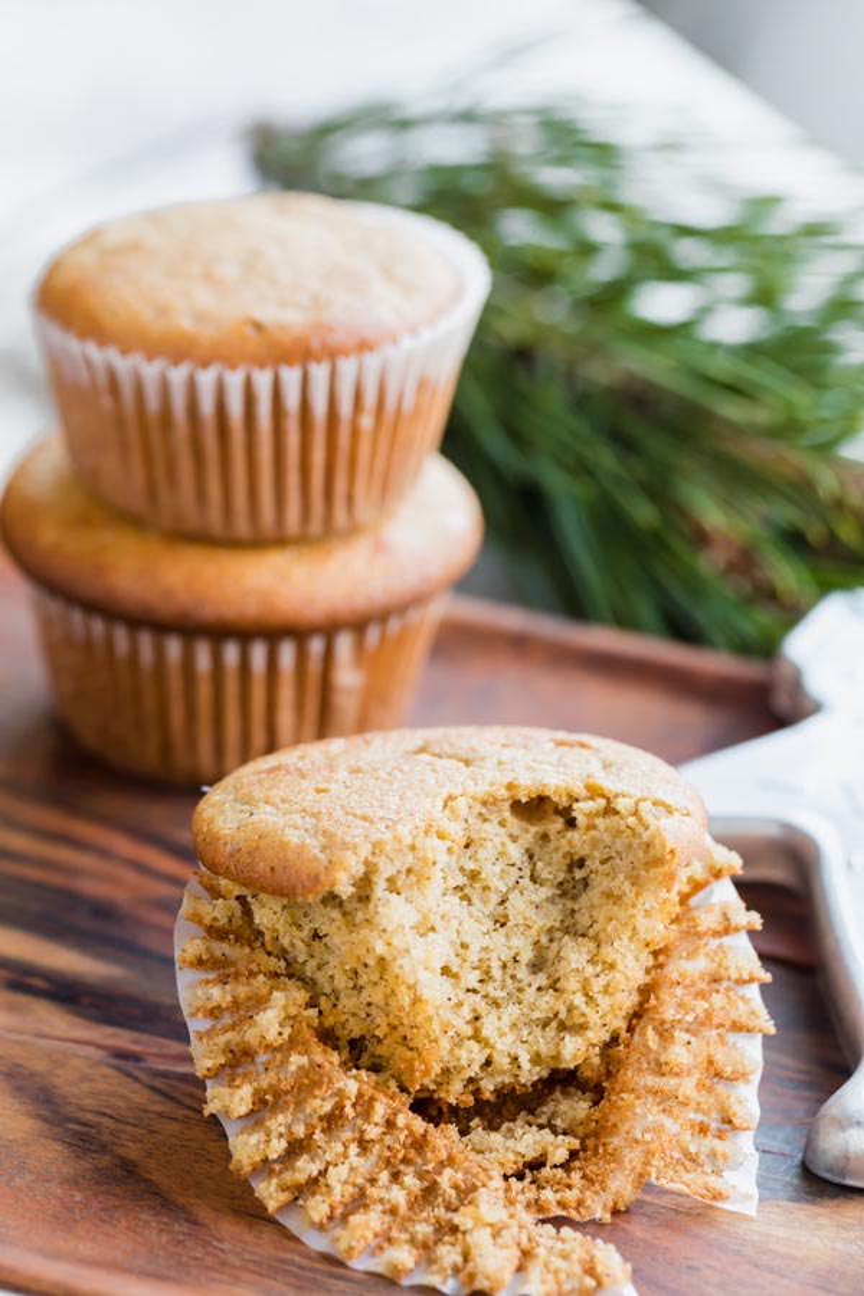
What width must the gripper clear to close on the muffin at (259, 362) in meters? Leave out the unit.
0.067
Next, the distance between the muffin at (259, 362) and the muffin crust at (409, 795). Report lengths in meters. Leave out the unit.
0.081
How long is the muffin crust at (409, 795) at its longest point in meters? Leave out the unit.
0.065
